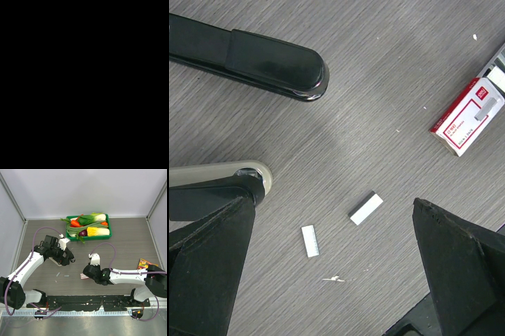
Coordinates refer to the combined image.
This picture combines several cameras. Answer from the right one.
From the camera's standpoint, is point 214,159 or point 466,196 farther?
point 466,196

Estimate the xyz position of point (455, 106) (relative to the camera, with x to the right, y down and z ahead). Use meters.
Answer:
(0.114, -0.059, 0.262)

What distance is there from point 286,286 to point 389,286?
0.115 meters

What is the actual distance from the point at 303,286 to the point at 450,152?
0.208 metres

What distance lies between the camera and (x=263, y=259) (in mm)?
273

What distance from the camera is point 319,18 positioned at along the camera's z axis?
9.13 inches

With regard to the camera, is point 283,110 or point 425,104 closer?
point 283,110

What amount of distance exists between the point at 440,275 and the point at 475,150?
0.703ft

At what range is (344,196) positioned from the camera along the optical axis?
0.273m

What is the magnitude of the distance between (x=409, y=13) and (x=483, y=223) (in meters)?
0.237

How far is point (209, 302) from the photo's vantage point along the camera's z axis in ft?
0.318

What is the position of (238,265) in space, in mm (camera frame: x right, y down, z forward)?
(-45, 45, 125)

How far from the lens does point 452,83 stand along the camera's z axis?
0.874 feet

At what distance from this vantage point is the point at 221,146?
0.791ft

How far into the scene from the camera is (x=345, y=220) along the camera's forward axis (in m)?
0.279

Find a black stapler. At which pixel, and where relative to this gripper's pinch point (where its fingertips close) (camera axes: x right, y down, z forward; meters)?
[226, 49], offset (-0.067, -0.094, 0.025)

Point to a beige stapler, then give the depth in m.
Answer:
[184,190], 0.191 m

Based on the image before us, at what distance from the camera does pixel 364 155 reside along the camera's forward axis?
10.50 inches
